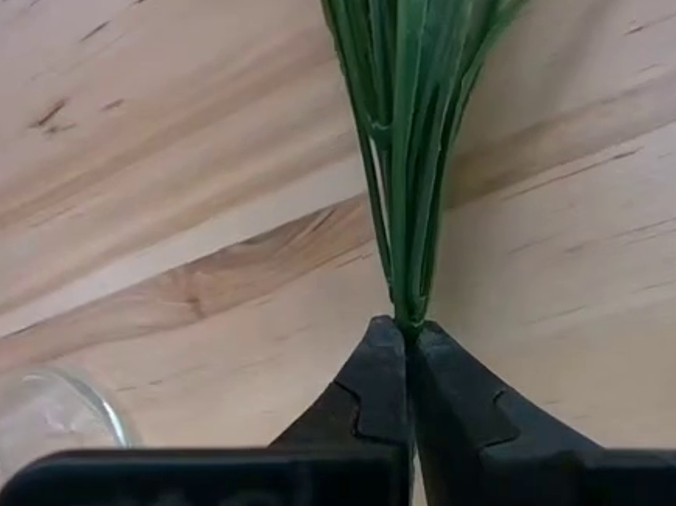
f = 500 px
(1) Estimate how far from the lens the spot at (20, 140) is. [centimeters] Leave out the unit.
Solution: 14.3
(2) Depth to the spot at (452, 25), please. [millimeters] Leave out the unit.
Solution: 97
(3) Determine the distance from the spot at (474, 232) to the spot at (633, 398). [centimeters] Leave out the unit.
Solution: 5.0
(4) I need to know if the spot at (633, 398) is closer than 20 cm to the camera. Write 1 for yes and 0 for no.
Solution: 1
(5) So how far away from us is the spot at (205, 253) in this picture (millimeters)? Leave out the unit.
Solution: 131
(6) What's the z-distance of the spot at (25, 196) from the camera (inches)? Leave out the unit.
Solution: 5.7
